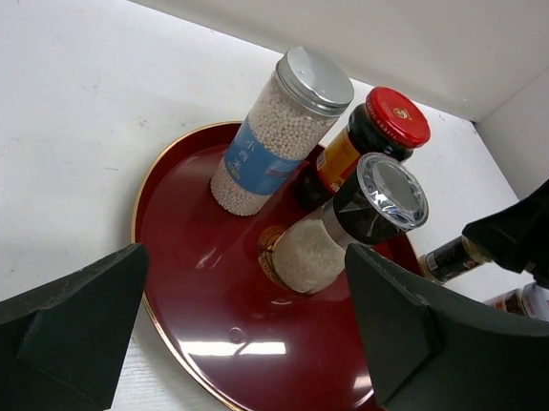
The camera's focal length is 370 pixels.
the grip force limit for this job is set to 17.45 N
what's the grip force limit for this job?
the grip force limit is 17.45 N.
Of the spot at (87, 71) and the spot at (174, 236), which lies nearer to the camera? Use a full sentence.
Between the spot at (87, 71) and the spot at (174, 236), the lens is nearest to the spot at (174, 236).
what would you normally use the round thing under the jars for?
holding or carrying items
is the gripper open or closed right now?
the gripper is open.
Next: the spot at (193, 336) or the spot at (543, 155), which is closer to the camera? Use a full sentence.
Of the spot at (193, 336) and the spot at (543, 155), the lower depth value goes to the spot at (193, 336).
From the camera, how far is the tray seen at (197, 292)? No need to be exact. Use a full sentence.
The tray seen at (197, 292) lies at roughly 29 centimeters from the camera.
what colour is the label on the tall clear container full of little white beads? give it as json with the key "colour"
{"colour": "blue"}
